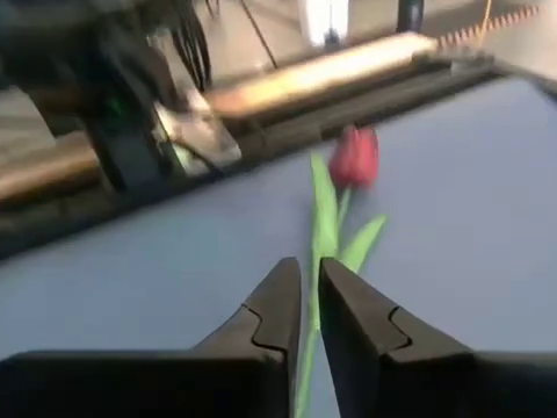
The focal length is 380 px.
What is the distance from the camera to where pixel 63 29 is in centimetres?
22.2

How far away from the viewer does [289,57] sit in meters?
2.82

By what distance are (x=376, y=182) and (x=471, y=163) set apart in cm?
7.9

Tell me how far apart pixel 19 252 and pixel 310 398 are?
0.791 ft

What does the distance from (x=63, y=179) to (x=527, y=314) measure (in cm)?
36.2

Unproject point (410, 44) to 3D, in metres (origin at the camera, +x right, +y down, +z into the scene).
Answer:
(0.169, -0.211, 0.480)

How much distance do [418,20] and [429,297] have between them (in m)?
2.36

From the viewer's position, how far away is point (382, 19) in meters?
3.21

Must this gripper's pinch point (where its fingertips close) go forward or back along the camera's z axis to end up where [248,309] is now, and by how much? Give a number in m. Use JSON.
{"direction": "back", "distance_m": 0.037}

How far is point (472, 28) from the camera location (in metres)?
2.75

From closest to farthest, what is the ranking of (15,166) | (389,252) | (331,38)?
(389,252)
(15,166)
(331,38)

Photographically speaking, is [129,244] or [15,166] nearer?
[129,244]

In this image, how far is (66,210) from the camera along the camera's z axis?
0.29 meters

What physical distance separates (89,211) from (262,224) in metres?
0.14

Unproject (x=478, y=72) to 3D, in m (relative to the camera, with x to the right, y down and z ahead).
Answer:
(0.207, -0.141, 0.386)

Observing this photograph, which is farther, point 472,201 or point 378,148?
point 378,148

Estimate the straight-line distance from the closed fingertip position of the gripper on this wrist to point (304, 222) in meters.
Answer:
0.16

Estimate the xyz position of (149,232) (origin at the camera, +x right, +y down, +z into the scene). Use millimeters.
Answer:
(-99, 18, 283)

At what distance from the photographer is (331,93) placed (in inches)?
15.38

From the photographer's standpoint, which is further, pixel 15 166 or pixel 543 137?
pixel 15 166

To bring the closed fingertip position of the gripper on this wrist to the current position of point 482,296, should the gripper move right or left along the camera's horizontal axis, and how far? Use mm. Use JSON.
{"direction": "right", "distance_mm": 106}

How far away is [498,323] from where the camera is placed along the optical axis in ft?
0.66

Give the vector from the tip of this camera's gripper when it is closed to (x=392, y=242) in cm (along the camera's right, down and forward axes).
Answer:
(6.7, 0.3, 14.0)

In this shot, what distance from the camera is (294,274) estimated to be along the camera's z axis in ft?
0.29

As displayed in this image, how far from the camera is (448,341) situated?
0.201ft

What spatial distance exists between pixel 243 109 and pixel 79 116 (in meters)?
0.17

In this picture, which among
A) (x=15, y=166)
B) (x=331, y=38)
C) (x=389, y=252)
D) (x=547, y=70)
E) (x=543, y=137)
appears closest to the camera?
(x=389, y=252)
